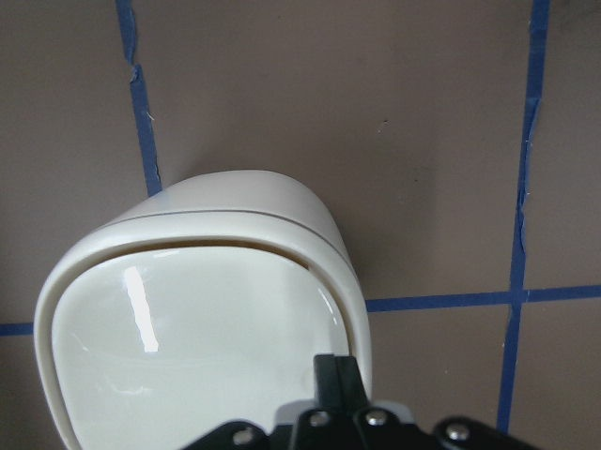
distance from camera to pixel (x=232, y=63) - 260 millimeters
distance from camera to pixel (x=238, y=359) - 163 millimeters
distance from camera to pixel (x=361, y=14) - 253 millimeters
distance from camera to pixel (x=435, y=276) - 304 millimeters
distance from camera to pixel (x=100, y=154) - 275 millimeters
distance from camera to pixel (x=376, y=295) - 308 millimeters
